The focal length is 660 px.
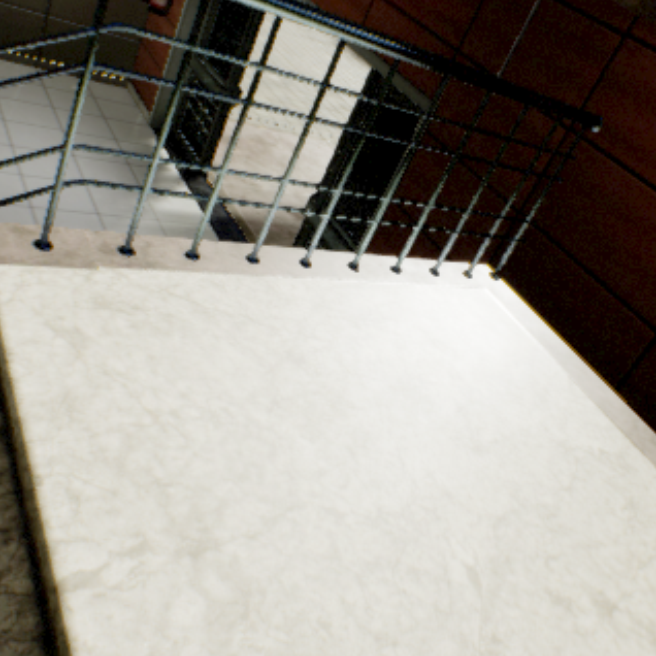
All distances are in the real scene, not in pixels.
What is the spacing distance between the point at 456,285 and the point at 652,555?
1509mm

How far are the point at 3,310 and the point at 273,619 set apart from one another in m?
1.11

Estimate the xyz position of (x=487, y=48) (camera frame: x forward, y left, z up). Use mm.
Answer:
(3557, -916, 1594)

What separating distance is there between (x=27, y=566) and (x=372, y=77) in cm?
411

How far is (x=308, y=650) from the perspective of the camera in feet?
4.85

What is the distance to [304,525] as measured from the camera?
68.1 inches

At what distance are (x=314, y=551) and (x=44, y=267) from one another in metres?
1.20

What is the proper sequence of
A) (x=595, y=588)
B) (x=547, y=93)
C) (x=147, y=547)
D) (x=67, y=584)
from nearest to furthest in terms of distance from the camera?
(x=67, y=584), (x=147, y=547), (x=595, y=588), (x=547, y=93)

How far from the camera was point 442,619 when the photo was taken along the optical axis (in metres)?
1.66

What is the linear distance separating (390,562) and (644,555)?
0.97 metres

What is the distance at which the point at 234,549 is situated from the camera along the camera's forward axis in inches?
63.2

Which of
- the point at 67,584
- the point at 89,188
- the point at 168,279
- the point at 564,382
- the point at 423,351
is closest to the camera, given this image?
the point at 67,584

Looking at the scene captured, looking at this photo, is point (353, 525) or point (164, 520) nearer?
point (164, 520)

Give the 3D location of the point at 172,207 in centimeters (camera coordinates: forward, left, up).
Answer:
(637, 142, 115)

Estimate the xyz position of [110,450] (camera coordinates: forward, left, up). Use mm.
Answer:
(1699, 507, -287)

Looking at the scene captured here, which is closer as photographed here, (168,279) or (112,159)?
(168,279)

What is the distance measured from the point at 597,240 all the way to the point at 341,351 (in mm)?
1479

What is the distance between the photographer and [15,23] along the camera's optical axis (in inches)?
287

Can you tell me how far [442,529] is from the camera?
6.21 feet

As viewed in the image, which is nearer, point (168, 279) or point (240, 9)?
point (168, 279)

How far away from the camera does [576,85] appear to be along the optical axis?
10.1 feet

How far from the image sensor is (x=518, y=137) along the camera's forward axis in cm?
339

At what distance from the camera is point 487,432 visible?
2339mm
